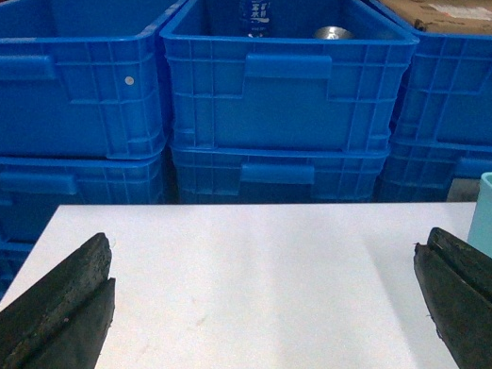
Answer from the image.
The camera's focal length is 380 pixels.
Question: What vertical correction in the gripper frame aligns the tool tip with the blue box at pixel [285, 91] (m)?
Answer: 0.111 meters down.

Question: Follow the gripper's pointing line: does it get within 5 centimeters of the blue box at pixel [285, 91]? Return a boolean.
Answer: False

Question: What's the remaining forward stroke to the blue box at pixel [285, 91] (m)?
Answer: Approximately 0.384 meters.

